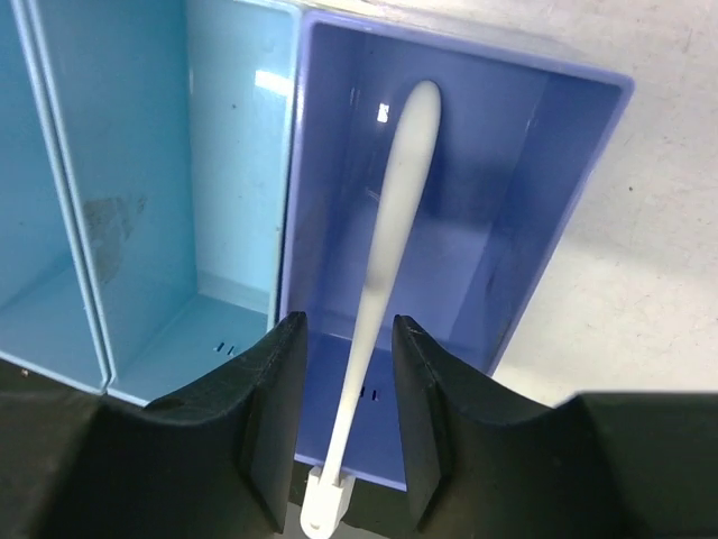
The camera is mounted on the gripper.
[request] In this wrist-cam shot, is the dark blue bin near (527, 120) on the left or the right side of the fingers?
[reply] Right.
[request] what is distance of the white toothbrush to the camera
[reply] 178 mm.
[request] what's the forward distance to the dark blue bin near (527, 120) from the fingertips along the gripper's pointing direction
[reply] 65 mm.
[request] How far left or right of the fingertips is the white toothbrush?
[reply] Left: 9 mm.
